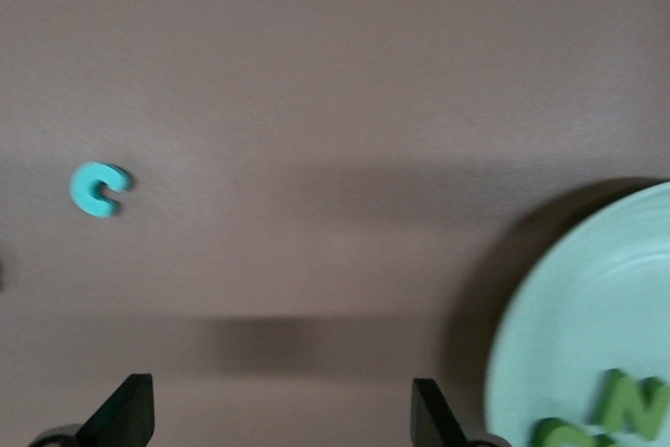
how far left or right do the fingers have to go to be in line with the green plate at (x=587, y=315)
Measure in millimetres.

149 mm right

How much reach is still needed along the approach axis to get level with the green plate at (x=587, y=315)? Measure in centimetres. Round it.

6 cm

